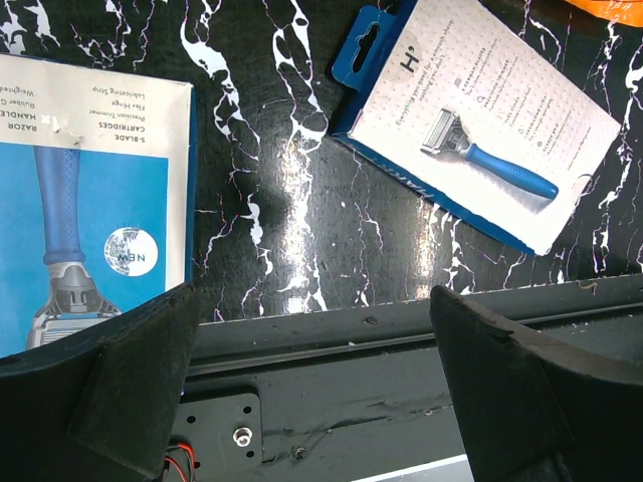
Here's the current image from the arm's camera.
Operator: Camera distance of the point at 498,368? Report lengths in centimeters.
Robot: About 9.5 cm.
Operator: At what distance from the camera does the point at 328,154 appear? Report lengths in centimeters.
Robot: About 27.1 cm.
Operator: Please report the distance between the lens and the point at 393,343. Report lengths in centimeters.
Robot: About 33.0 cm.
